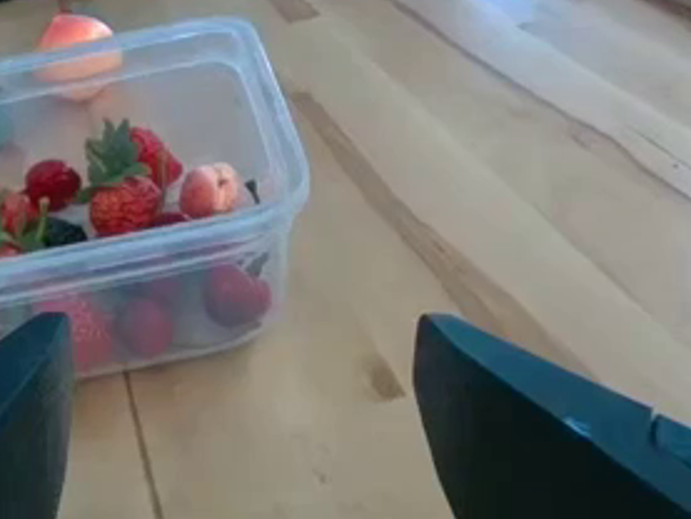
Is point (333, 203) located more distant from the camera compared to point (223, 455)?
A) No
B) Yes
B
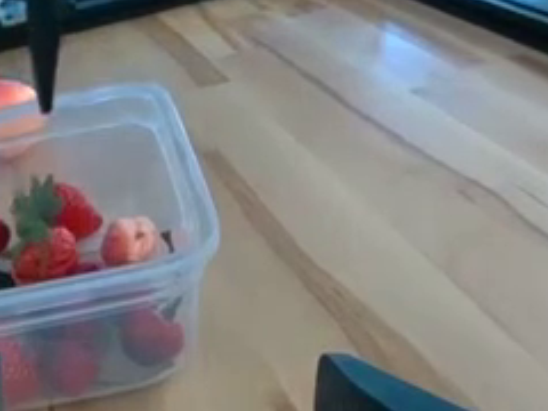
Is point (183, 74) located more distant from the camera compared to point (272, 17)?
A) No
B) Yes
A
